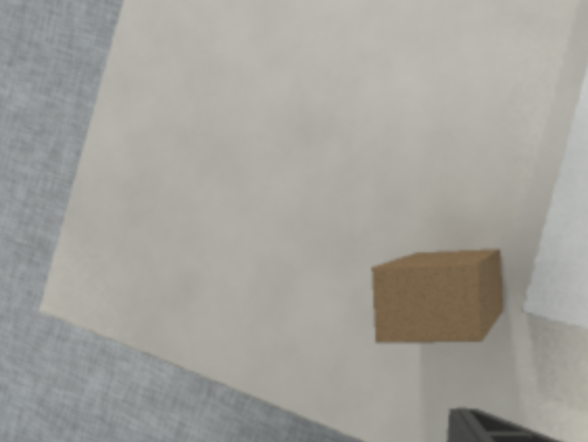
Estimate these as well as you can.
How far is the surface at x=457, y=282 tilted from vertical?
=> Roughly 90 degrees.
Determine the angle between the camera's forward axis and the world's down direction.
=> Roughly 16 degrees.
